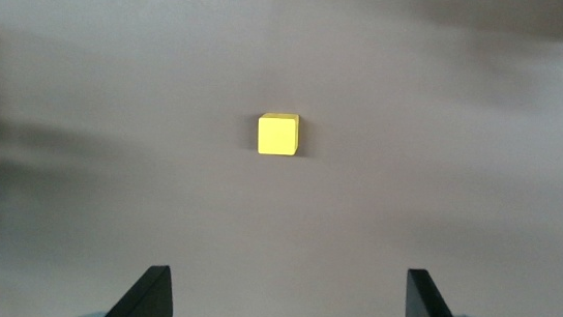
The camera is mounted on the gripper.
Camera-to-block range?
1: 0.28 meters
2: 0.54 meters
2
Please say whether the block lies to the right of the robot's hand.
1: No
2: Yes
1
